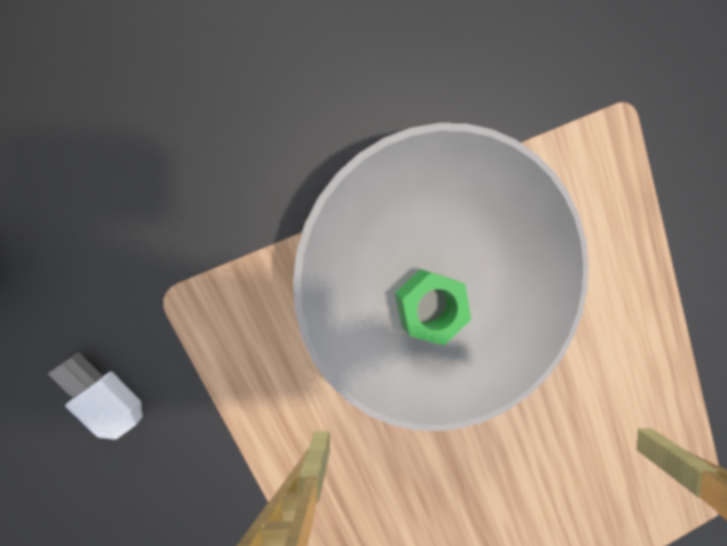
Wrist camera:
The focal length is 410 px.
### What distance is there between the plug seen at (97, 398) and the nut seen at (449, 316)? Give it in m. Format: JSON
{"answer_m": 0.165}

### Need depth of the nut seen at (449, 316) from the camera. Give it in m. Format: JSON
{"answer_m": 0.206}

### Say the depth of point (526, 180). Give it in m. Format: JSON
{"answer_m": 0.192}

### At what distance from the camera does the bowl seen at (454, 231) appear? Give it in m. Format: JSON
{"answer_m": 0.210}

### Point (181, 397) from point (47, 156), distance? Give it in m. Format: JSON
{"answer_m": 0.121}

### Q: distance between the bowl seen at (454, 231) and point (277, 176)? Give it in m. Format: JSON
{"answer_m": 0.092}

